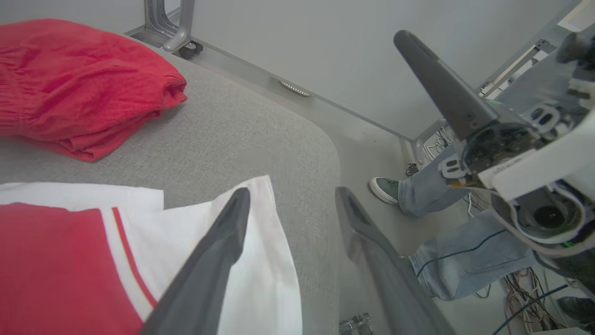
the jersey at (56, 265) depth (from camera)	125 millimetres
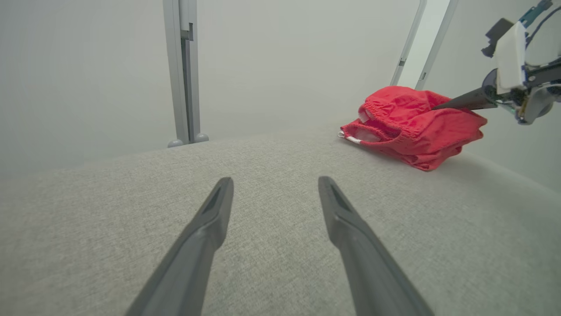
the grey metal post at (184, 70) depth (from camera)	509 millimetres
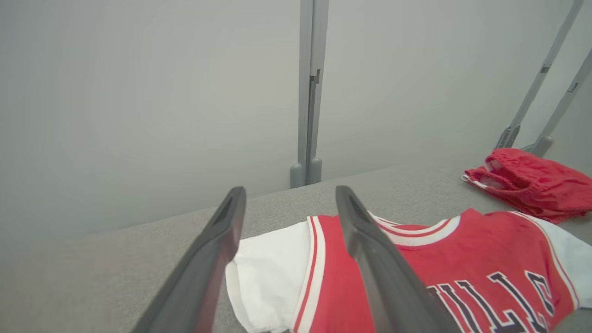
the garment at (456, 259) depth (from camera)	242 millimetres
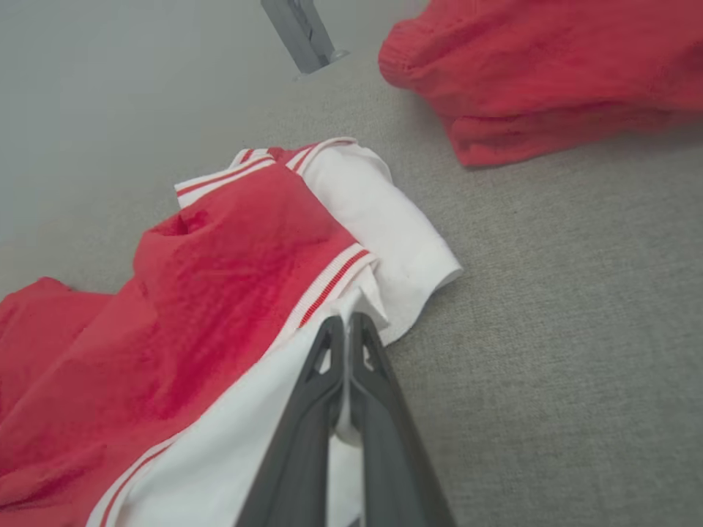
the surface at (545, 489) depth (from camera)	120 millimetres
